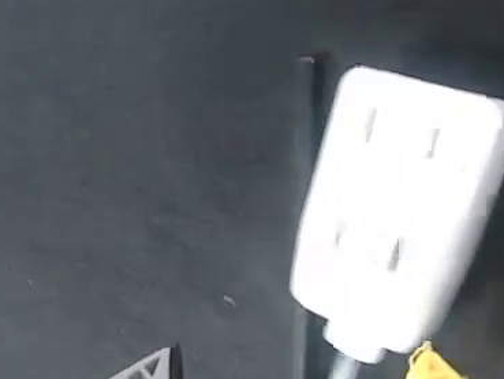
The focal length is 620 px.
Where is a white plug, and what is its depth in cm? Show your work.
Pixel: (417, 152)
Opposite edges: (359, 360), (436, 85)
Size in the image = sqrt((436 - 359)^2 + (360 - 85)^2) = 286 px
Real size ≈ 5.7 cm
Depth = focal length * real size / size in the image = 620 * 5.7 / 286 = 12.4 cm
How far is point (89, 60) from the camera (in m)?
0.189
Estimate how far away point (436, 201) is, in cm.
11.4
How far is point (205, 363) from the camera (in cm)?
18.5
